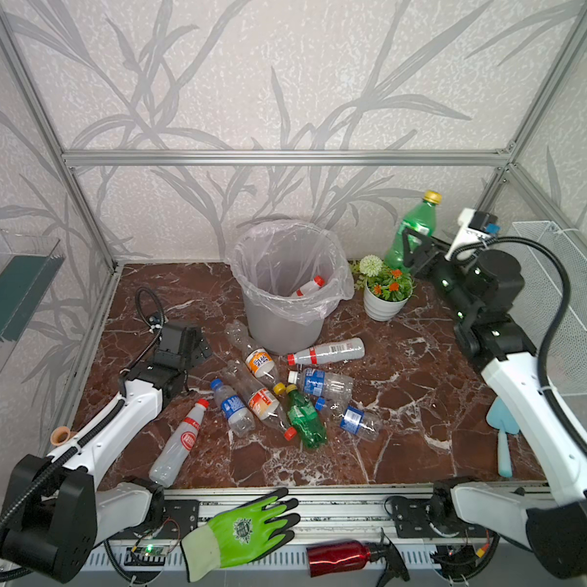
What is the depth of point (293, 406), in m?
0.87
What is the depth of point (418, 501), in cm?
76.7
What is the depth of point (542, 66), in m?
0.81
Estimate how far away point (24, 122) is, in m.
0.84
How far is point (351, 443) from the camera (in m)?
0.85
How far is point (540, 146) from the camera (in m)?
0.89
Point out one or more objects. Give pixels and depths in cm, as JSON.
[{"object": "small bottle blue cap", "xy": [235, 410], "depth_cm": 85.2}, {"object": "green black work glove", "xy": [262, 525], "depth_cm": 73.1}, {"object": "clear plastic bin liner", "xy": [295, 271], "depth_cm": 102.3}, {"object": "green soda bottle", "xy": [303, 414], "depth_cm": 86.1}, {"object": "red spray bottle", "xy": [364, 552], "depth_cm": 68.4}]
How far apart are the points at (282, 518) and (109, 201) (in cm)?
95.9
